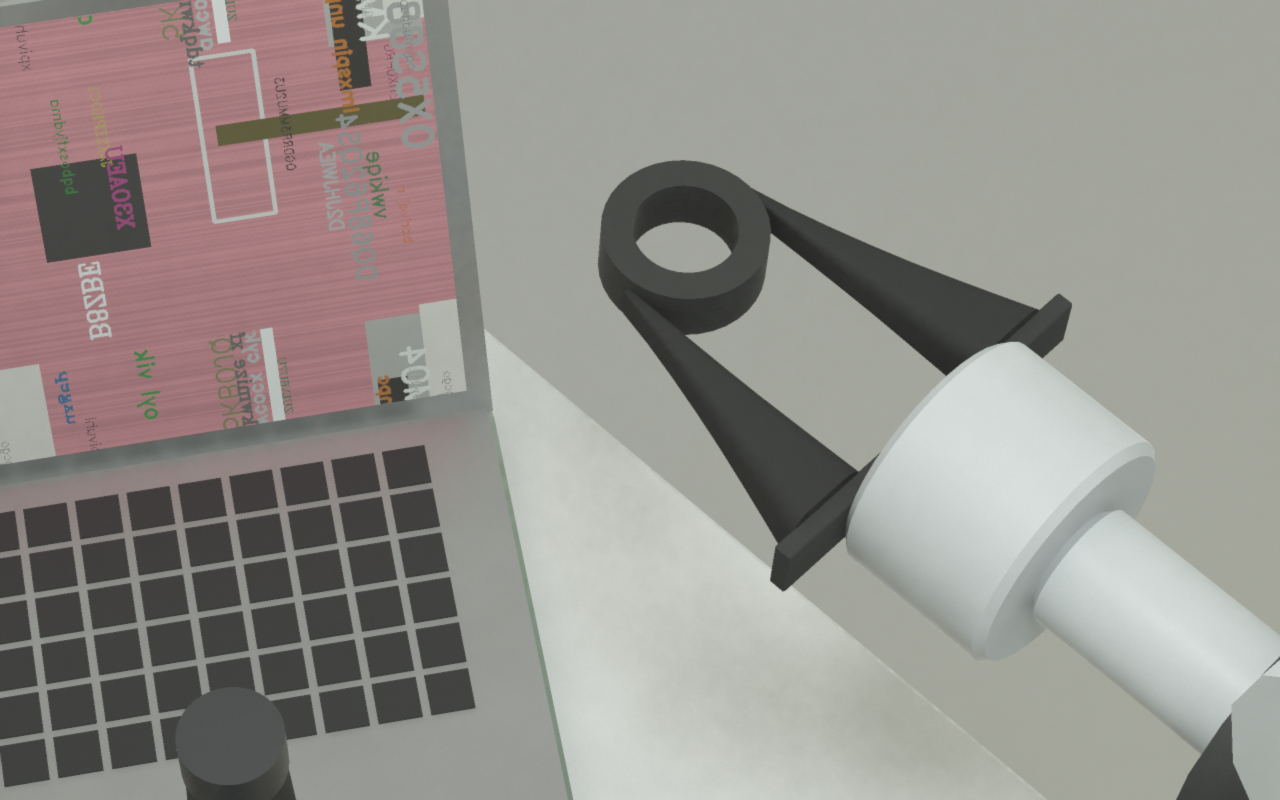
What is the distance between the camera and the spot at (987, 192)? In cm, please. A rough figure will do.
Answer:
248 cm.
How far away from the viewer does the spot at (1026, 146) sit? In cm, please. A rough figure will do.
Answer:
250 cm.
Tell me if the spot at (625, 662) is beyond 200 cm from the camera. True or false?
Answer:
False.
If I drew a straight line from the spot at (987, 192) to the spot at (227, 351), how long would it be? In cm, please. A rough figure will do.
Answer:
111 cm.
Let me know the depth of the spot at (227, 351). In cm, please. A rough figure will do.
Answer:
144 cm.
